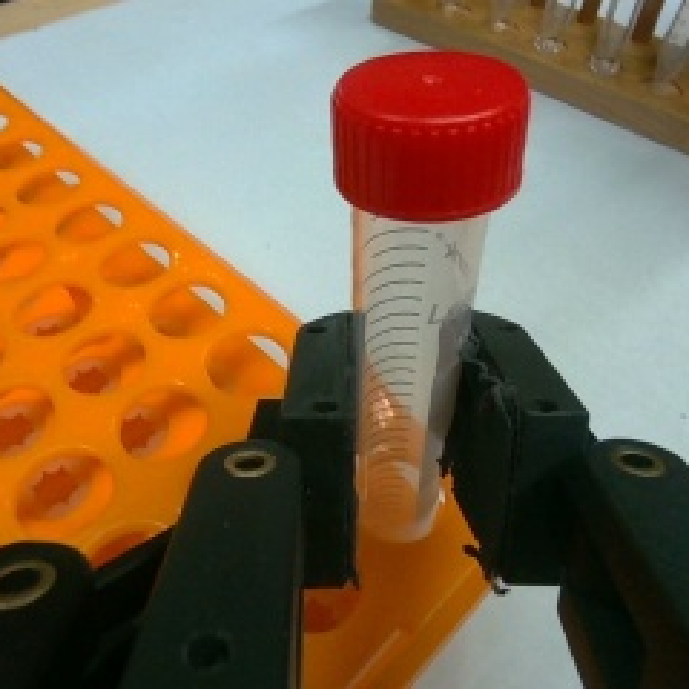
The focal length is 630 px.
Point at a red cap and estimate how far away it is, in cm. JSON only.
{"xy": [429, 107], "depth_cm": 5.7}
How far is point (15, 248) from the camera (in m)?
0.163
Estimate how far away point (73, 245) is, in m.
0.163
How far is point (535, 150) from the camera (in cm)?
27.9
